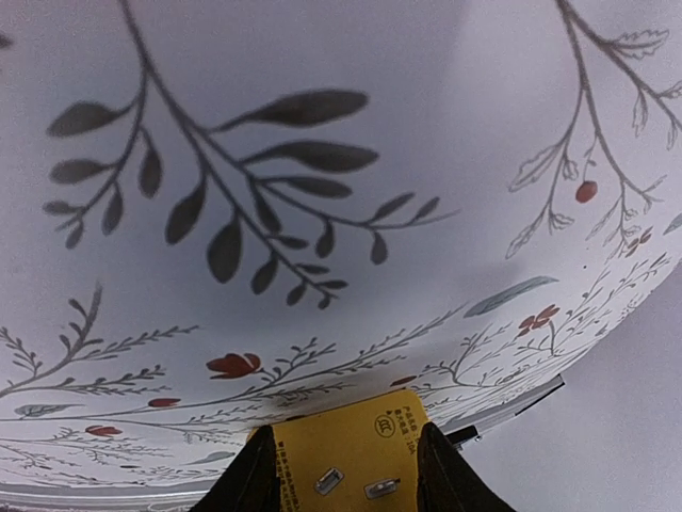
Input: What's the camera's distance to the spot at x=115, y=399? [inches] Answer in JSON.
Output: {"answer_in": 2.7}
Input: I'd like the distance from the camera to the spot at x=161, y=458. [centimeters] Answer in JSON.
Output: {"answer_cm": 11.5}
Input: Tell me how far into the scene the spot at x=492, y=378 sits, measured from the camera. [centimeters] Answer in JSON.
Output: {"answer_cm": 15.7}
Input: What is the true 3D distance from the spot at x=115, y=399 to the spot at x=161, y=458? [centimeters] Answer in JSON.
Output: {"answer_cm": 6.8}
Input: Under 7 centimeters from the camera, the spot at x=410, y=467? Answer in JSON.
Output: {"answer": false}
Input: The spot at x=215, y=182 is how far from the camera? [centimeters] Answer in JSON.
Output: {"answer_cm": 3.8}
